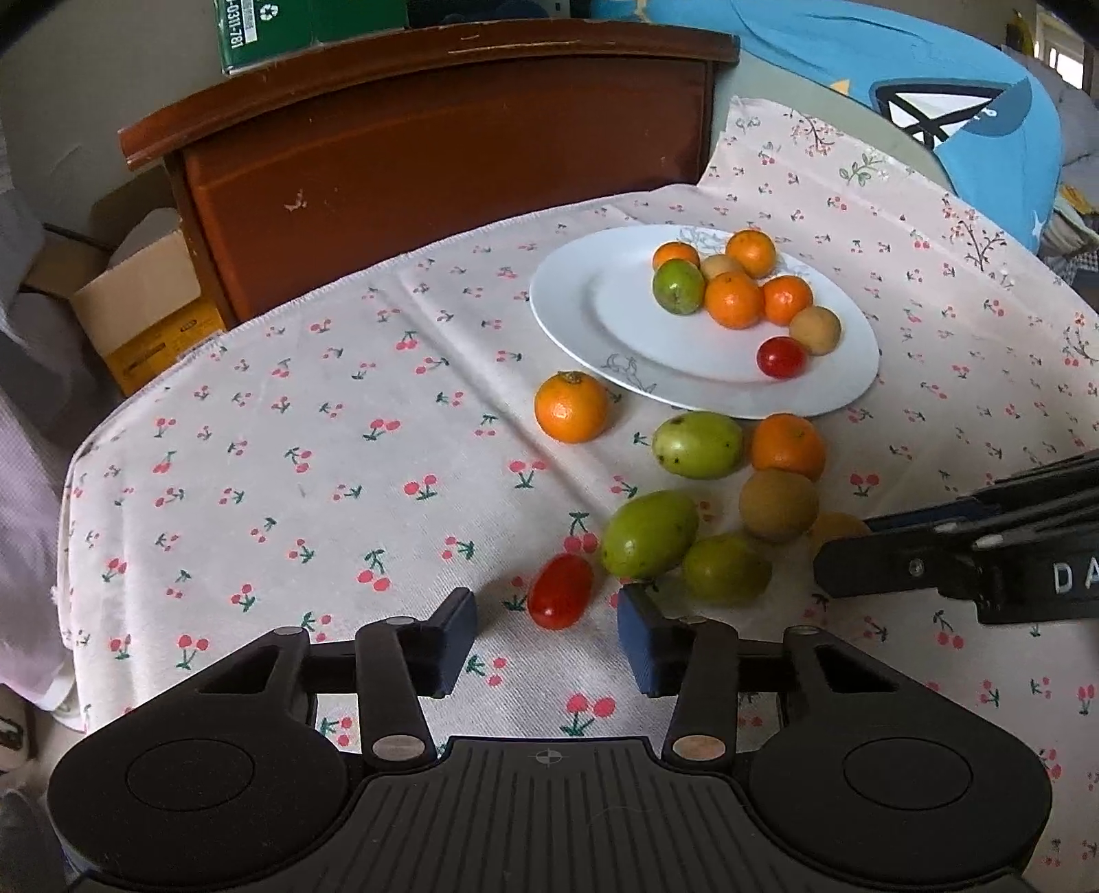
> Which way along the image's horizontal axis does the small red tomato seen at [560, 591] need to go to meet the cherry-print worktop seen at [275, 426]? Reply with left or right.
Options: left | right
left
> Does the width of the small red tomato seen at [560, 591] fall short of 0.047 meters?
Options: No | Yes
Yes
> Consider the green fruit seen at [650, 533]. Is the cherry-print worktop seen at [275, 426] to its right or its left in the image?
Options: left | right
left
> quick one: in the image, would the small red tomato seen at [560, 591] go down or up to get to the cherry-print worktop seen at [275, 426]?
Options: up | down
up
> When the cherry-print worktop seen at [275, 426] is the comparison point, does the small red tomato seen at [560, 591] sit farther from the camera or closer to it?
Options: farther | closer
closer
